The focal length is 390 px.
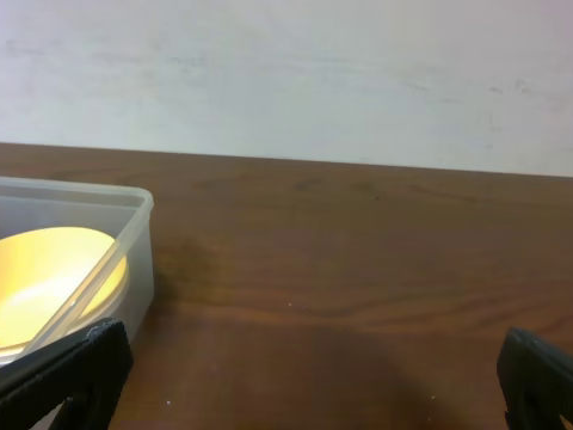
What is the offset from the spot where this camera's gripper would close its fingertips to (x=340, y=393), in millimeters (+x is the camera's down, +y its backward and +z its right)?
(90, -174, 33)

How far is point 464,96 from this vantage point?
1.789ft

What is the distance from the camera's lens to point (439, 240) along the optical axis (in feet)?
1.428

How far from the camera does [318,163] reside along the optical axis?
610 millimetres

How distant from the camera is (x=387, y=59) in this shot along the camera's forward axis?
0.526 meters

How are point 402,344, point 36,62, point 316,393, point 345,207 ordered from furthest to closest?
point 36,62, point 345,207, point 402,344, point 316,393

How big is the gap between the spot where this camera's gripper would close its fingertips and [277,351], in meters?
0.217

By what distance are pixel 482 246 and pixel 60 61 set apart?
606 mm

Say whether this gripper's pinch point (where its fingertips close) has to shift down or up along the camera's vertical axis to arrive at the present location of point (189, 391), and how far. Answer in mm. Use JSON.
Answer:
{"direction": "down", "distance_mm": 87}

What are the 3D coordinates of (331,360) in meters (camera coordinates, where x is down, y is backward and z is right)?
(0.110, -0.294, 0.035)

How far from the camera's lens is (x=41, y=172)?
0.544 m

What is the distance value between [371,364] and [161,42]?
1.582 ft

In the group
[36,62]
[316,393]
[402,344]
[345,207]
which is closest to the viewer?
[316,393]

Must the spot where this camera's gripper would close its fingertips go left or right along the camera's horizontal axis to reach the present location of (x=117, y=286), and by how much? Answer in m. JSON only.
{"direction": "left", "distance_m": 0.118}

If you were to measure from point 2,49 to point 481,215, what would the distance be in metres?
0.684

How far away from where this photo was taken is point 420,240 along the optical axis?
1.424ft

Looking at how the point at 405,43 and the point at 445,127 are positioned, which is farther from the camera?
the point at 445,127

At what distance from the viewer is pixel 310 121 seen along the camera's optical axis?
57.7cm

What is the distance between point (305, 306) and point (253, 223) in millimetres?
142

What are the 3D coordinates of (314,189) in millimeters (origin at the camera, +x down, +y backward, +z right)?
(-35, -532, 39)

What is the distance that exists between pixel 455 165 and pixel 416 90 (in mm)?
142

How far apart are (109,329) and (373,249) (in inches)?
13.89

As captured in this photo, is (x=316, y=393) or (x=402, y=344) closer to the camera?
(x=316, y=393)

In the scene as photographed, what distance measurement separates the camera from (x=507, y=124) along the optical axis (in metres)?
0.562

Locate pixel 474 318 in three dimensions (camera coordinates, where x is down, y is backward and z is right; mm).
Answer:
(92, -333, 167)

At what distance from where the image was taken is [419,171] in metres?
0.596

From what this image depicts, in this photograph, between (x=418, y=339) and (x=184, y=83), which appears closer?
(x=418, y=339)
